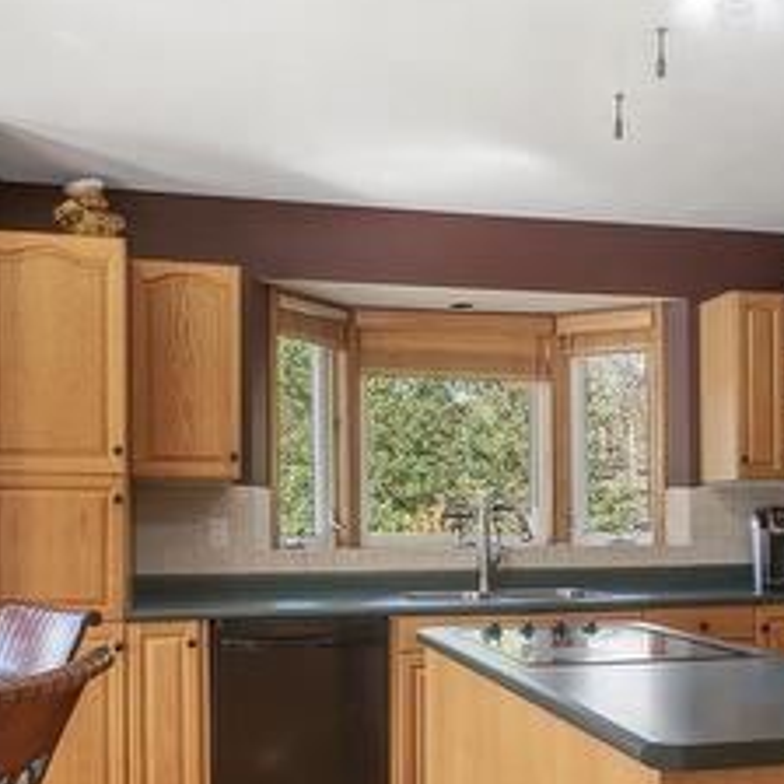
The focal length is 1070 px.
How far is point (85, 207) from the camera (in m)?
3.63
